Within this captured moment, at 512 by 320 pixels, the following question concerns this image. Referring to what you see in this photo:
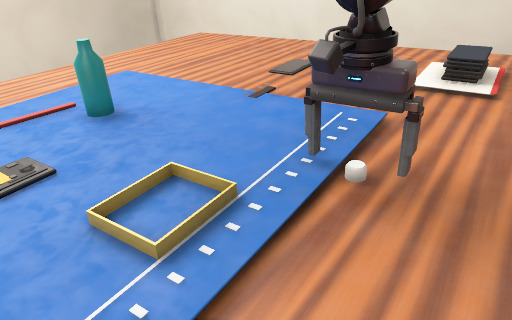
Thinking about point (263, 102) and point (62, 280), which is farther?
point (263, 102)

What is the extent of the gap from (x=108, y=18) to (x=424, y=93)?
96.26 inches

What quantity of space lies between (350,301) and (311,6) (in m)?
2.18

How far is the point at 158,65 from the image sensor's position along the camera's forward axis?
112.5cm

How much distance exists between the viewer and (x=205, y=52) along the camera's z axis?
125.9cm

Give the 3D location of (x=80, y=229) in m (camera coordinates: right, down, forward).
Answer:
(-0.193, 0.076, 0.412)

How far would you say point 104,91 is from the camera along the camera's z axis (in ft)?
2.33

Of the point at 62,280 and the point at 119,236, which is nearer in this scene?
the point at 62,280

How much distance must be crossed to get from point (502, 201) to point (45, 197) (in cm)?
55.8

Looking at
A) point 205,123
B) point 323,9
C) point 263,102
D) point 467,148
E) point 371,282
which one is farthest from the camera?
point 323,9

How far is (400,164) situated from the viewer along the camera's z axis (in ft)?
1.47

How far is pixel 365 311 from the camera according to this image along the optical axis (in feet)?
1.03

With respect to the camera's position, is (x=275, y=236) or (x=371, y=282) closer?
(x=371, y=282)

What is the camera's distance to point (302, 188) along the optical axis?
1.526ft

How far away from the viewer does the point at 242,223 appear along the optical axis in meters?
0.41

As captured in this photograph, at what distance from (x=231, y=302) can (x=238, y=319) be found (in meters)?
0.02

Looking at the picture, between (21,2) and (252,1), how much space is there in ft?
4.45

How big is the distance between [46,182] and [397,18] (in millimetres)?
1972

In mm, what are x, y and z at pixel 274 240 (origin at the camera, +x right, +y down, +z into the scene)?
(20, 86, 400)

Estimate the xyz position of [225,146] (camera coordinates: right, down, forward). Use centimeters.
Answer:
(-4.7, -2.1, 58.1)

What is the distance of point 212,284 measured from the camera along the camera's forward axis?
333 mm

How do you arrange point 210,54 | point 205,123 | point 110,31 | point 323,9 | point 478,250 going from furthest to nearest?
point 110,31 > point 323,9 > point 210,54 > point 205,123 > point 478,250

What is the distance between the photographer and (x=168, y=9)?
9.393 ft
